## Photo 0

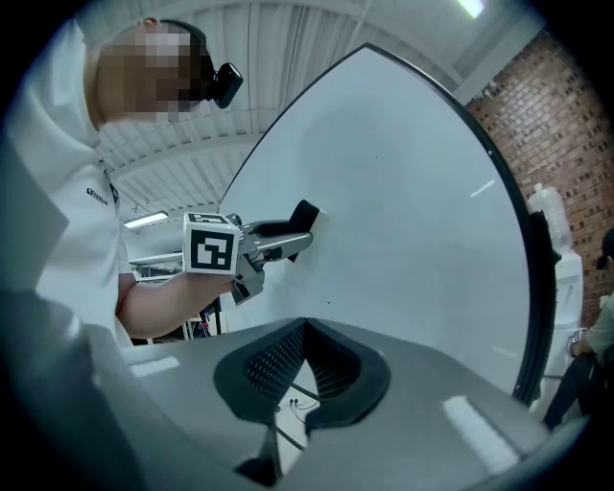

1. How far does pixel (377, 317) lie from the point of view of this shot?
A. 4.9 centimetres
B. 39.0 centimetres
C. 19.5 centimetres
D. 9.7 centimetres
C
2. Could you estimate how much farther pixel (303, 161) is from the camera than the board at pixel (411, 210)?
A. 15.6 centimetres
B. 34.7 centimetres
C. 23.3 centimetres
A
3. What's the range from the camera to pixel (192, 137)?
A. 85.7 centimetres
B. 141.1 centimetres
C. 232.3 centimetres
B
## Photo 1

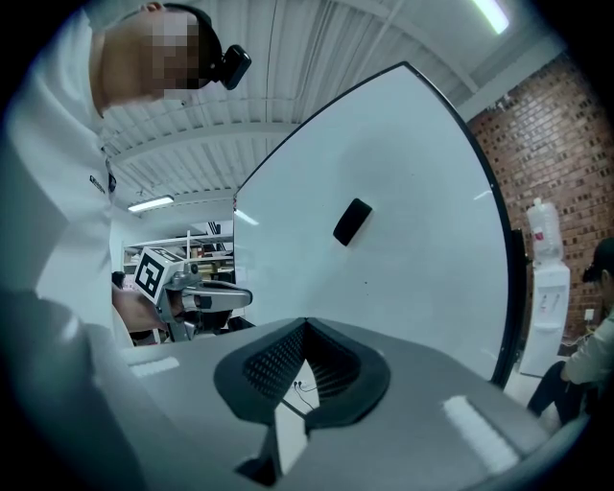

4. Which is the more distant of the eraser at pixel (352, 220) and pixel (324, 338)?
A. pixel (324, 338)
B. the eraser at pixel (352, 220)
B
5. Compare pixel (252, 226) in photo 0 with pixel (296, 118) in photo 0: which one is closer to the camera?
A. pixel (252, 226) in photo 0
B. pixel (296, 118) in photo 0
A
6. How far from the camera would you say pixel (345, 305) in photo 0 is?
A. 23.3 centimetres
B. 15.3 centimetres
A
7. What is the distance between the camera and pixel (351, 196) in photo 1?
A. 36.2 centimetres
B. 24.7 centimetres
A
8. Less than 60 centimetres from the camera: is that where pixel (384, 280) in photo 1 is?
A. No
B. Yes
B
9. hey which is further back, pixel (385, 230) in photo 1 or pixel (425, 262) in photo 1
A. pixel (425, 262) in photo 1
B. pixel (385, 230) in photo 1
B
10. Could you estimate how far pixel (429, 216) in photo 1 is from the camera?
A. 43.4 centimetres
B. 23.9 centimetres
B
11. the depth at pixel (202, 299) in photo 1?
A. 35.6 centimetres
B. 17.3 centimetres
B
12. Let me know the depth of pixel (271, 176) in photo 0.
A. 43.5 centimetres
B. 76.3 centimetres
A
